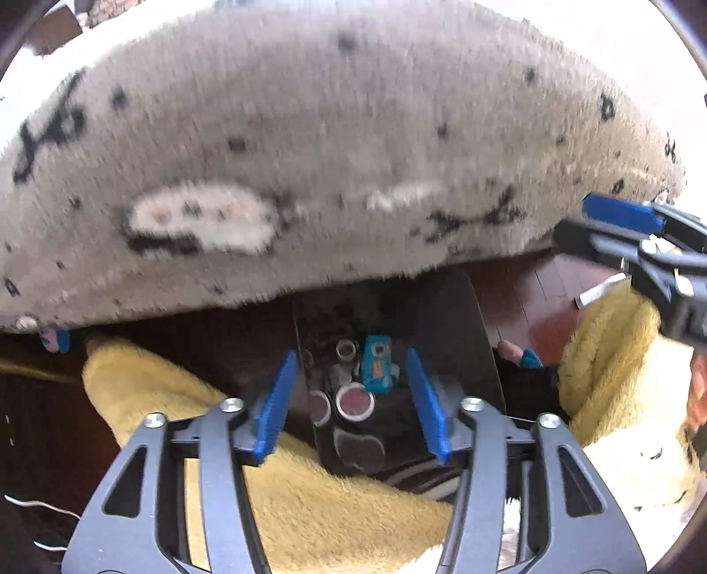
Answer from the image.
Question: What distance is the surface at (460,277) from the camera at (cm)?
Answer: Depth: 28.4 cm.

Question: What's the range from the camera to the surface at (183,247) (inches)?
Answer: Looks like 5.4 in.

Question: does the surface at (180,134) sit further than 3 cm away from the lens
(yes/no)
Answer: yes

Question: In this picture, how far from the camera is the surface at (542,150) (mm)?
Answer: Approximately 131 mm.

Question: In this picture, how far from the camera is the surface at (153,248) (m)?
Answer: Around 0.130 m.

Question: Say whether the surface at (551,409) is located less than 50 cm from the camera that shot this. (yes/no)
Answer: yes

